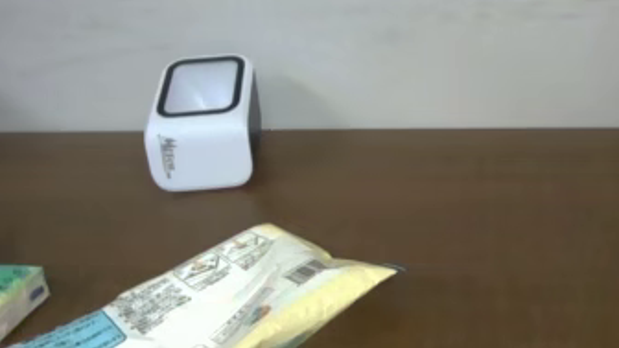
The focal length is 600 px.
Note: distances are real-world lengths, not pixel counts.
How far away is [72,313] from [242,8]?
13.18 inches

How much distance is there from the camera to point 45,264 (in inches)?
19.01

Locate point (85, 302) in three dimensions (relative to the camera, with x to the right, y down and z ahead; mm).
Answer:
(-149, 88, 431)

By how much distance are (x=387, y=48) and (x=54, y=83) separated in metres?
0.378

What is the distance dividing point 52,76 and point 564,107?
55.4 cm

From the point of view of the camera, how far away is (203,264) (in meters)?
0.403

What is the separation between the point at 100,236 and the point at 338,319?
0.232 metres

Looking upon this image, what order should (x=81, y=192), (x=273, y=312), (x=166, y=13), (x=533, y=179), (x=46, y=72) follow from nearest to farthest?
1. (x=273, y=312)
2. (x=533, y=179)
3. (x=81, y=192)
4. (x=166, y=13)
5. (x=46, y=72)

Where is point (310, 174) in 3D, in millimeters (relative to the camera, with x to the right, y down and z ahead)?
(3, 0, 561)

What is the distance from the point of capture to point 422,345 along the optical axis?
342mm

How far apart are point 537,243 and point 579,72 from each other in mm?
227

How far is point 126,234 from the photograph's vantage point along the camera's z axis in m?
0.507

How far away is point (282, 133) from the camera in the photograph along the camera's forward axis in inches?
25.77

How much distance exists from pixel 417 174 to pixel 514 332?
0.218 metres

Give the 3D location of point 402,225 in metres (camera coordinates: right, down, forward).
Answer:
(0.074, 0.040, 0.461)

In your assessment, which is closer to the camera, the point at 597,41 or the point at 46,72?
the point at 597,41

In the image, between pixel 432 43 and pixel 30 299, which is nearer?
pixel 30 299

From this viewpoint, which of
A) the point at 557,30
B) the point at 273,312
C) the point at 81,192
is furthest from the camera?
the point at 81,192

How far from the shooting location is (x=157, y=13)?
0.642 m

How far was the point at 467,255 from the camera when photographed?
41.6cm

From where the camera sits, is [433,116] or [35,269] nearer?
[35,269]

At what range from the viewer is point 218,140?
534 millimetres

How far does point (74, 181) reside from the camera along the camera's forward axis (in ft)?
2.006
